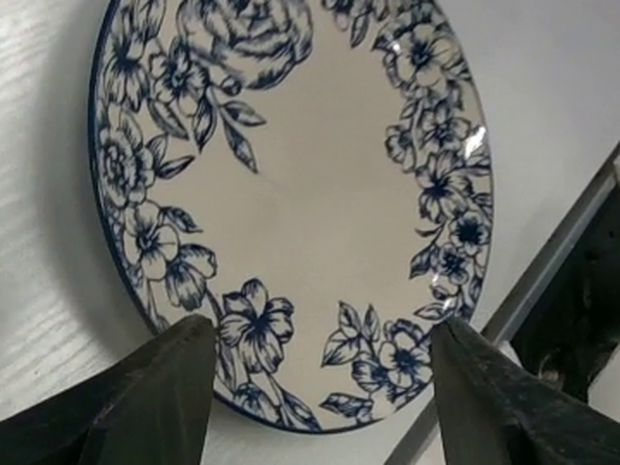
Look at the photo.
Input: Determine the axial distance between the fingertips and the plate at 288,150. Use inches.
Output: roughly 4.9 inches
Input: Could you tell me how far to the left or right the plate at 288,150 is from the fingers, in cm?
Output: 1.8 centimeters to the left
